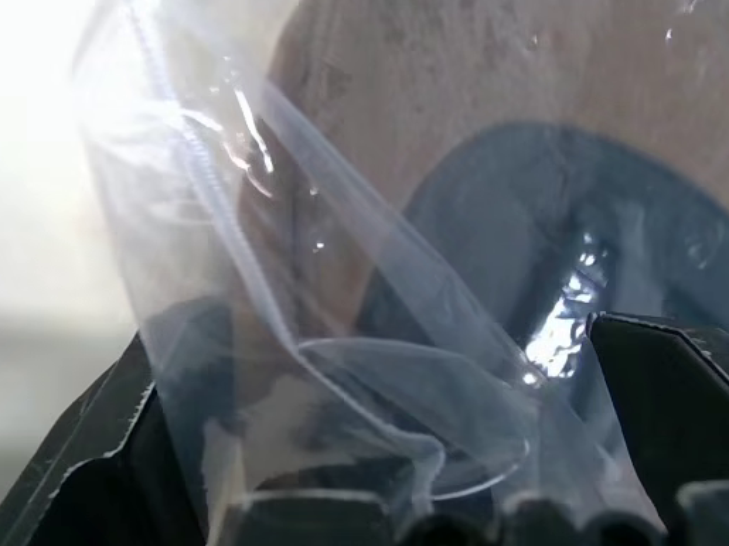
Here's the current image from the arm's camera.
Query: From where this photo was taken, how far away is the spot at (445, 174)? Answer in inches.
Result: 5.1 in
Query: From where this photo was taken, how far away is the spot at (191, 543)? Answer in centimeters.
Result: 6.9 cm
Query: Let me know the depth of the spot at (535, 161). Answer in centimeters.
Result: 14.2 cm
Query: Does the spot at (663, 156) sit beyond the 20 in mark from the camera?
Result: no
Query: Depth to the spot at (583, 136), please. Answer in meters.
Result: 0.150 m
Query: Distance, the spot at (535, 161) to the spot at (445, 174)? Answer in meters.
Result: 0.029 m
